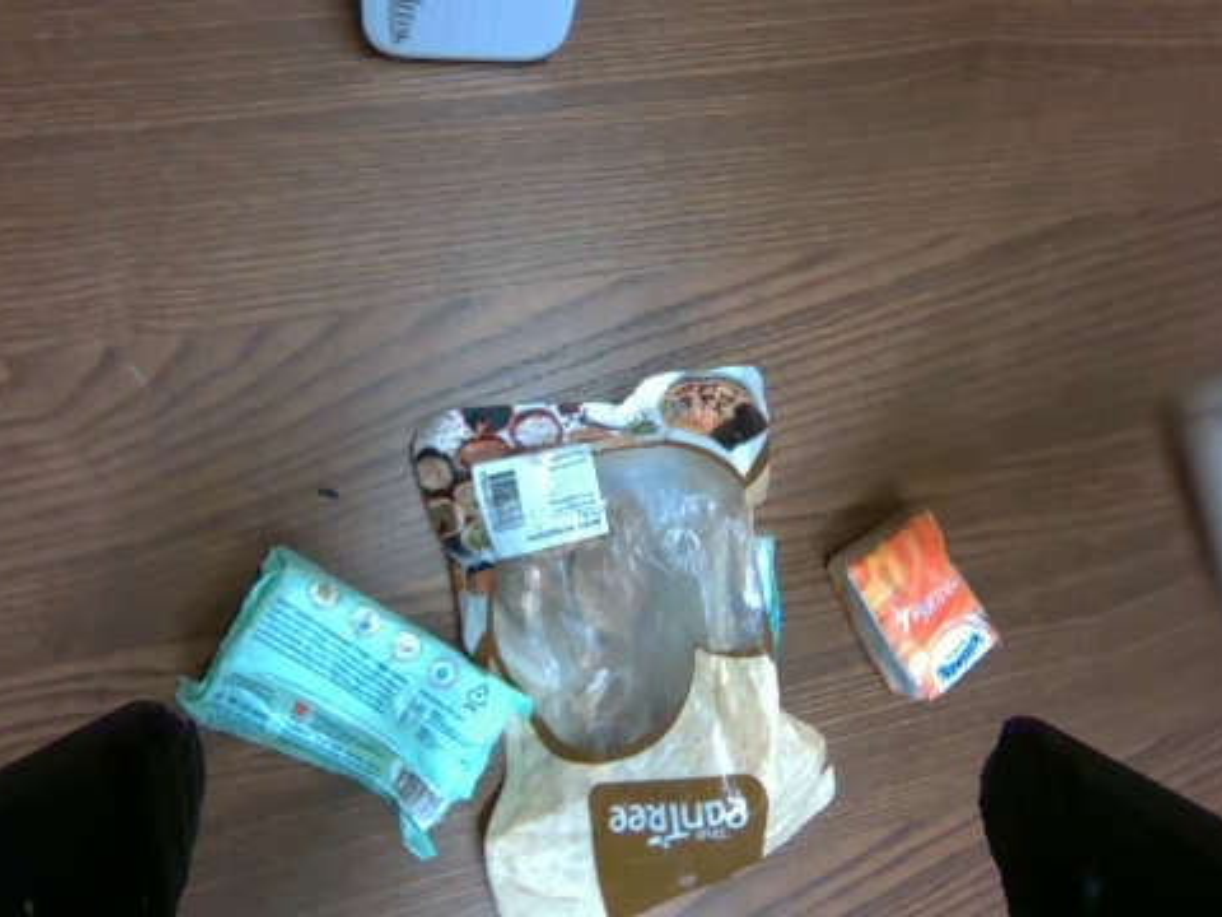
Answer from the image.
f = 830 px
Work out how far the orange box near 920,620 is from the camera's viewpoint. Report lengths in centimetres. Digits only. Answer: 37.8
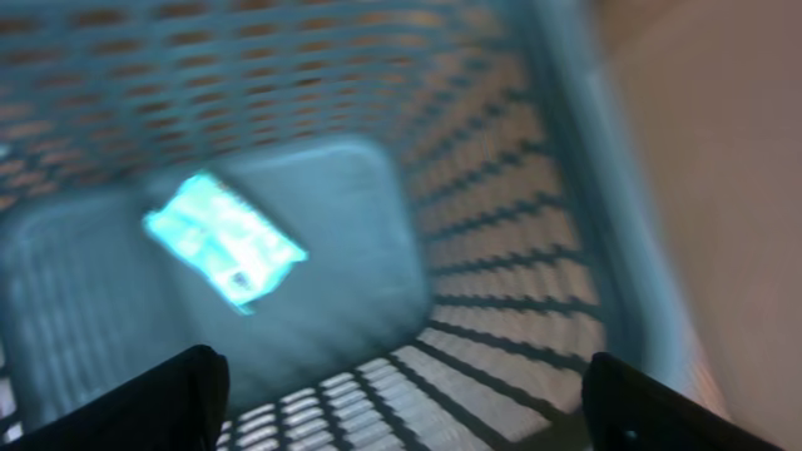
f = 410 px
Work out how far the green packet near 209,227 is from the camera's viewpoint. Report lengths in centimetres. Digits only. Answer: 35.1
